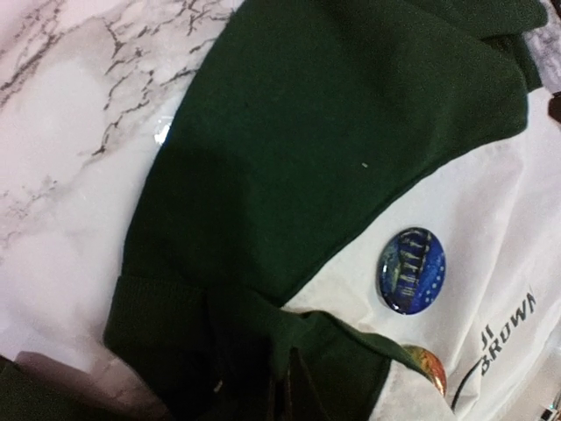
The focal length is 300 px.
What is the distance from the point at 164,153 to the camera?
9.8 centimetres

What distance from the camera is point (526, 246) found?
175 mm

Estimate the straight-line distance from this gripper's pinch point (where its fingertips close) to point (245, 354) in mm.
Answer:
14

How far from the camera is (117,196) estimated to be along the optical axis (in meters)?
0.097

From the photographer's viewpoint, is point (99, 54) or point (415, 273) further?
point (415, 273)

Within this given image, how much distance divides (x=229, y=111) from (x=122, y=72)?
0.143ft

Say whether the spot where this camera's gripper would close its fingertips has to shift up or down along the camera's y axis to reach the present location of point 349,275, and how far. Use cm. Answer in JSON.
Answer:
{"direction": "up", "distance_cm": 2.3}

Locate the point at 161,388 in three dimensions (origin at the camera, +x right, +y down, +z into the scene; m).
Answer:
(-0.049, 0.076, 0.103)

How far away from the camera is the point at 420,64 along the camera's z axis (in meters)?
0.108

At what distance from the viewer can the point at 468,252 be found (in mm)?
132

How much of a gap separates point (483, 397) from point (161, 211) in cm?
32.8

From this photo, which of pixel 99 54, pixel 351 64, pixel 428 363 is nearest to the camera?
pixel 99 54

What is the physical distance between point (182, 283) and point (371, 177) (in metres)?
0.084

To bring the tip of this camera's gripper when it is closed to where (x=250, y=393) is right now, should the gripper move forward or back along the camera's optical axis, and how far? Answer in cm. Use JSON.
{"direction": "back", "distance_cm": 2.5}

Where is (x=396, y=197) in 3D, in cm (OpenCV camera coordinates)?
(5.3, -0.4, 12.6)

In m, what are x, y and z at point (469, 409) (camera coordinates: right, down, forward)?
(0.101, 0.107, 0.110)

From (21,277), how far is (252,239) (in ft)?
0.315

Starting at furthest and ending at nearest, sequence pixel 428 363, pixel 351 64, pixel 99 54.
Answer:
pixel 428 363 > pixel 351 64 > pixel 99 54

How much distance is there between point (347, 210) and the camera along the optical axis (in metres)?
0.118

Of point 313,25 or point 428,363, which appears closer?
point 313,25

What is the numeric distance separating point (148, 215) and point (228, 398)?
6.5 centimetres

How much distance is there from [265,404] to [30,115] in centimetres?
12.3

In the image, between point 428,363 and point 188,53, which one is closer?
point 188,53

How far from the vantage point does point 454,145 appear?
0.412 feet

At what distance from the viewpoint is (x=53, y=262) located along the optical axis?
9.1cm

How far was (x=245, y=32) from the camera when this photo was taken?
9.9 cm

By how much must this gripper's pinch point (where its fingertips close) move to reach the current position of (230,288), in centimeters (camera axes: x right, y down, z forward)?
(-1.7, -2.3, 1.1)
